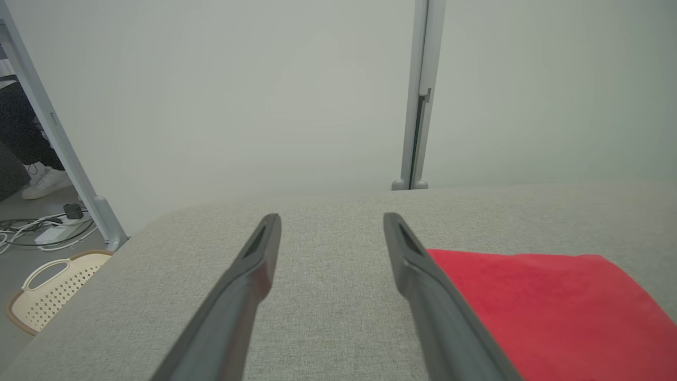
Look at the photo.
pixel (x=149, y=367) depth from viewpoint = 21.5 centimeters
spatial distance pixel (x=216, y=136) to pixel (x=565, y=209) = 80.6 centimeters
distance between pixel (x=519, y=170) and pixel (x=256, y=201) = 78.0 centimeters
